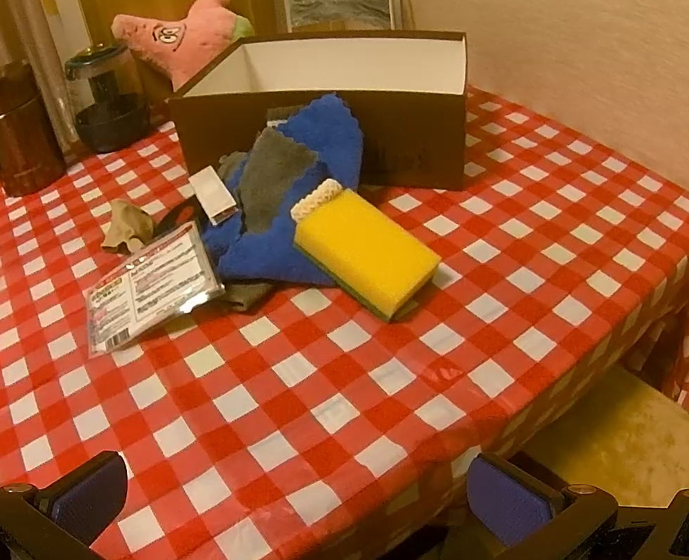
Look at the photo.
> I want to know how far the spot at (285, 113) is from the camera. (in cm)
53.3 centimetres
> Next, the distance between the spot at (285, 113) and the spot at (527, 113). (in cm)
38.9 centimetres
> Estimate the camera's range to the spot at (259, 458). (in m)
0.348 metres
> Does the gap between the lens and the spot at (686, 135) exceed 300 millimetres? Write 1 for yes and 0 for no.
1
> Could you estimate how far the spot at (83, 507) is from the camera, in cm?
9.5 centimetres
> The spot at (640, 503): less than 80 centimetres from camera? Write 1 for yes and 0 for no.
1
